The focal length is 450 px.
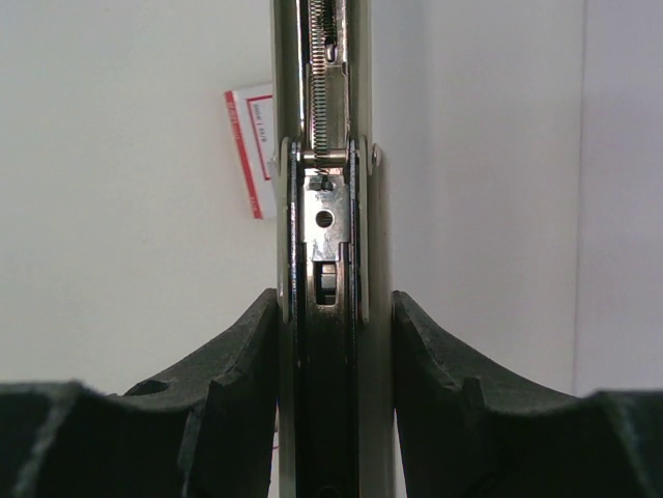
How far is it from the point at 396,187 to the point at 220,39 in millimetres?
139

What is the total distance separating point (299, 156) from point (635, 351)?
402mm

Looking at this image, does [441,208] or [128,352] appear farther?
[441,208]

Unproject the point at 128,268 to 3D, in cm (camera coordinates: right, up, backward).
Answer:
(-10.2, -1.0, -22.7)

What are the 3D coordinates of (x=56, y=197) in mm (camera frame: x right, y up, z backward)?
(-127, 24, -208)

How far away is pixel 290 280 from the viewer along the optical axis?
101mm

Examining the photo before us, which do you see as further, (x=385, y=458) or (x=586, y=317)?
(x=586, y=317)

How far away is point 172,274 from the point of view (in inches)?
9.37

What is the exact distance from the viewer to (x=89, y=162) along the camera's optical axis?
0.212 metres

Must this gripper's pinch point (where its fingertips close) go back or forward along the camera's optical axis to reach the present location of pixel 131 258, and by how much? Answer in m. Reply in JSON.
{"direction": "forward", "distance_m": 0.078}

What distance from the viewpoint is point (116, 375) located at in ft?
0.764

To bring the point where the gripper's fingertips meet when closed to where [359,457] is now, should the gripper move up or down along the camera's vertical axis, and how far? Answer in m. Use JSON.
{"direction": "down", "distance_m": 0.029}

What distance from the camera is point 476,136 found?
0.325m

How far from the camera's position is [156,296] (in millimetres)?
236

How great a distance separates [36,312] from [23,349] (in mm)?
18

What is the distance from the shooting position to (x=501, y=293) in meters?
0.367

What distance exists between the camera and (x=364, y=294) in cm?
10.2

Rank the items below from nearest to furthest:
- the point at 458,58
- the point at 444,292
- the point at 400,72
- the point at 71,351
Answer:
the point at 71,351, the point at 400,72, the point at 458,58, the point at 444,292

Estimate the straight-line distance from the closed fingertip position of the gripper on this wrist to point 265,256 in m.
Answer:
0.120

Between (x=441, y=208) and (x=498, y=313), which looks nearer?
(x=441, y=208)

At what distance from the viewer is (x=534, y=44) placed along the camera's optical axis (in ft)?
1.112

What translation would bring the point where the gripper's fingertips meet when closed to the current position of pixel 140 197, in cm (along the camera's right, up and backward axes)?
(-9.8, 4.3, -7.5)

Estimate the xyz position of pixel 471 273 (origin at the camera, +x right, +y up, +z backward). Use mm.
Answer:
(110, -19, -346)

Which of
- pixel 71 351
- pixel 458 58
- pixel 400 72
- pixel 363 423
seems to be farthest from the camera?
pixel 458 58

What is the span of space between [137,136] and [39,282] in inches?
3.24

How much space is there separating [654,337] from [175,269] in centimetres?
37.8

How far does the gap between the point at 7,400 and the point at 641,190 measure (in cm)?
41.9
